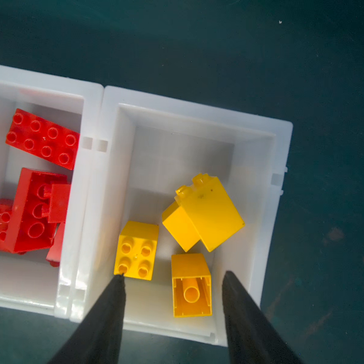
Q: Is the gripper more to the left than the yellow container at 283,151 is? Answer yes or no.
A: yes
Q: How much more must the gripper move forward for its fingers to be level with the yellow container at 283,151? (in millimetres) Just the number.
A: 60
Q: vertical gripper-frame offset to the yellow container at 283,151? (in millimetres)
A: 39 up
